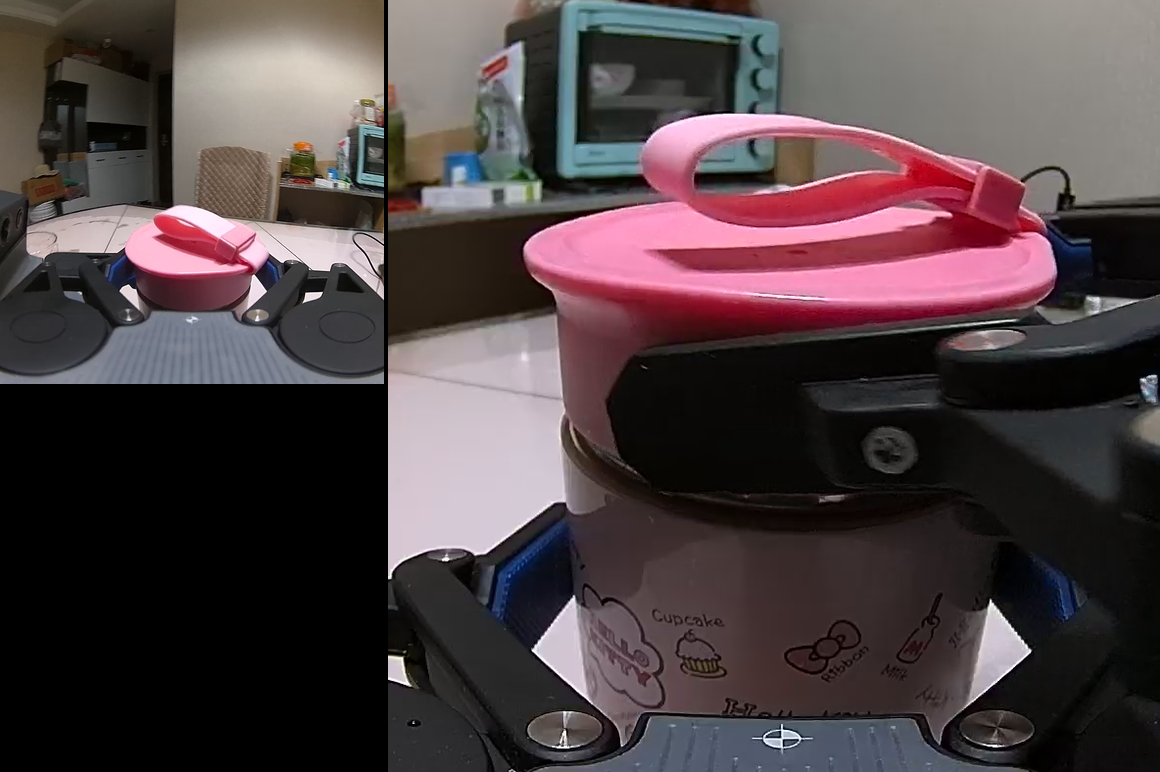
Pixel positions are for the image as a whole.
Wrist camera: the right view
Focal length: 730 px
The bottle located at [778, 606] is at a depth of 10.1 cm.
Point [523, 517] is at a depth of 30.1 cm.
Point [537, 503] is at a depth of 31.3 cm.
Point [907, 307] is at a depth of 9.0 cm.
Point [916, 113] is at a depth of 110.5 cm.
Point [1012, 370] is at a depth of 6.5 cm.
